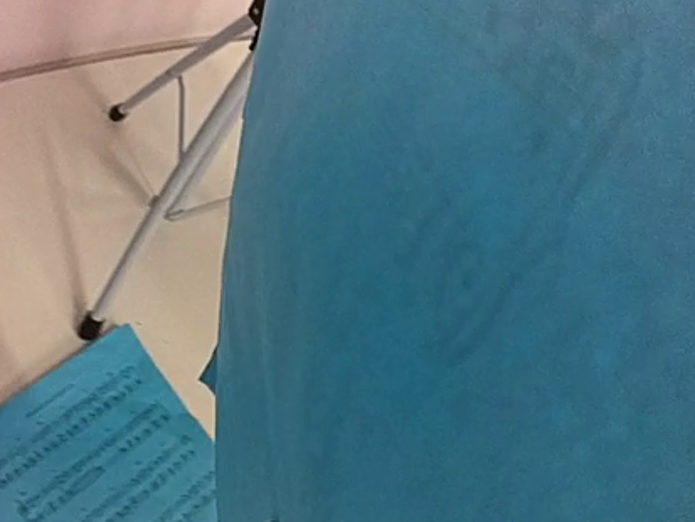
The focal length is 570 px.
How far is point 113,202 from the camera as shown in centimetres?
57.5

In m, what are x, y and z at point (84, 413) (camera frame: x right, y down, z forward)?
(-0.230, 0.136, 0.457)

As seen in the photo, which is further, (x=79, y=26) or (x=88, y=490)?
(x=79, y=26)

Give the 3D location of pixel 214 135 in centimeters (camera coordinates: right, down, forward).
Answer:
(-9.7, -9.3, 40.8)

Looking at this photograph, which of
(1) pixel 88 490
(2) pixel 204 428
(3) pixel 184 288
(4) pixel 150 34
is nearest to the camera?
(1) pixel 88 490

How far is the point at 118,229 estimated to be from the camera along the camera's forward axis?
1.852 ft

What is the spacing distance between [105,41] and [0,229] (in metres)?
0.31

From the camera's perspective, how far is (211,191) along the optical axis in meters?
0.66

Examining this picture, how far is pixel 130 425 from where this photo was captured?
47.7cm

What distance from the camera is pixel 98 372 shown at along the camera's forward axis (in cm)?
48.1

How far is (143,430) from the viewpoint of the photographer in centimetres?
48.2

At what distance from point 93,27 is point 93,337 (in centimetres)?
39.3

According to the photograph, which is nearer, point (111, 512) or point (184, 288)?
point (111, 512)

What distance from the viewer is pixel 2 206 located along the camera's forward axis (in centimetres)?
50.0

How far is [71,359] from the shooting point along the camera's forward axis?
1.545ft

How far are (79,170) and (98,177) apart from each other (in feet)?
0.07

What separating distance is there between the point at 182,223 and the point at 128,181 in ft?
0.26

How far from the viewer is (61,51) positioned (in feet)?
2.03

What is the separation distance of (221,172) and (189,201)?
6.7 centimetres

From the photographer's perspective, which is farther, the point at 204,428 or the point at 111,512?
the point at 204,428

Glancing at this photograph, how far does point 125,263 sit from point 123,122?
24.9cm

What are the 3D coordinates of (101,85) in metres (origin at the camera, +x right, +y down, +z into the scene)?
(-0.300, -0.220, 0.639)

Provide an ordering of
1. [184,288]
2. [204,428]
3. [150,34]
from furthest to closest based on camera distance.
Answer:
[150,34] → [184,288] → [204,428]
